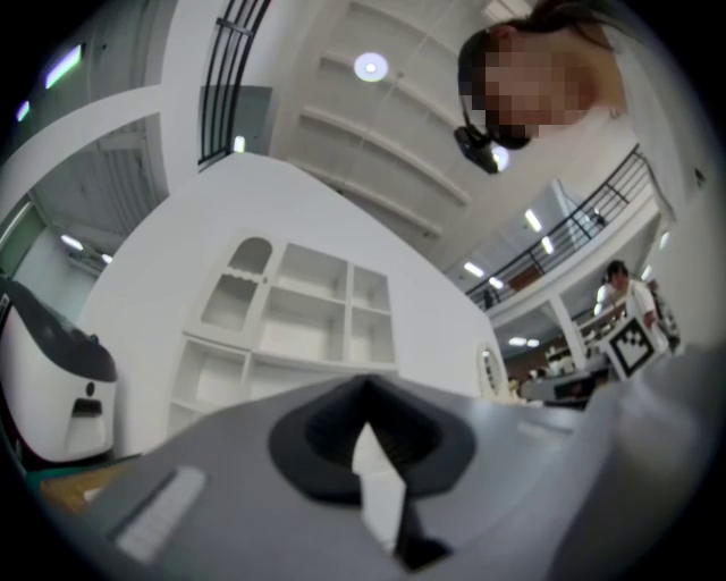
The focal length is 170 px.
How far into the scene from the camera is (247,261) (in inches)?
33.64

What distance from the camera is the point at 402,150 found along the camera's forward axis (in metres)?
3.845

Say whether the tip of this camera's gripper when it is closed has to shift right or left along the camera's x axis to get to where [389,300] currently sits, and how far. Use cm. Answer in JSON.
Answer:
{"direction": "right", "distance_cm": 14.7}

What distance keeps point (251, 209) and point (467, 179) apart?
5871 mm

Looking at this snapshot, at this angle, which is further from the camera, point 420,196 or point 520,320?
point 420,196

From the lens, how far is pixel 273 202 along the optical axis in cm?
138.2

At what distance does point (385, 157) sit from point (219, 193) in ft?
14.556

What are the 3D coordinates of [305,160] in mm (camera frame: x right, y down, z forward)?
(-1677, -3674, 4017)

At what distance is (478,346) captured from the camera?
1692 mm

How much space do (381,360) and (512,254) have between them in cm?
719.7

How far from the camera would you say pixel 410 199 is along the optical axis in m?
4.988

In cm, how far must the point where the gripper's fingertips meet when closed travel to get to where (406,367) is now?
114.6

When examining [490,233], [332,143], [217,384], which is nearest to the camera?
[217,384]

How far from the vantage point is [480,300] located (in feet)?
16.390

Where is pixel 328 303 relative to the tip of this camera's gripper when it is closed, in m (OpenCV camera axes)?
(-0.201, 0.019, 0.776)

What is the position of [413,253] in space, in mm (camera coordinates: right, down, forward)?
(604, -453, 2055)

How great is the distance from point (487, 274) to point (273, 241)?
7666mm

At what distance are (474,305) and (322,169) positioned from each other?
16.662ft

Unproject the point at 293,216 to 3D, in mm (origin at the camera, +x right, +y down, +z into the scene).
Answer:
(-643, -663, 1396)

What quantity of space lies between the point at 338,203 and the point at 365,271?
1223 mm

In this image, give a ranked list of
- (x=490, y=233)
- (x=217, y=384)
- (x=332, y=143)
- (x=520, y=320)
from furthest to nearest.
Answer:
1. (x=490, y=233)
2. (x=332, y=143)
3. (x=520, y=320)
4. (x=217, y=384)

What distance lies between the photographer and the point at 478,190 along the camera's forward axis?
4.461 m

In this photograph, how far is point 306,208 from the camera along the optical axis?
1.557 meters

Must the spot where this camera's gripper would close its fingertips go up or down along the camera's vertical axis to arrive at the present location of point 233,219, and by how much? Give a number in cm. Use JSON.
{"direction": "up", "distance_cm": 59.9}

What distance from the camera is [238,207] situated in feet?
3.813

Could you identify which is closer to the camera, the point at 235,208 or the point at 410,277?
the point at 235,208

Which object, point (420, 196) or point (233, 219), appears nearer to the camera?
point (233, 219)
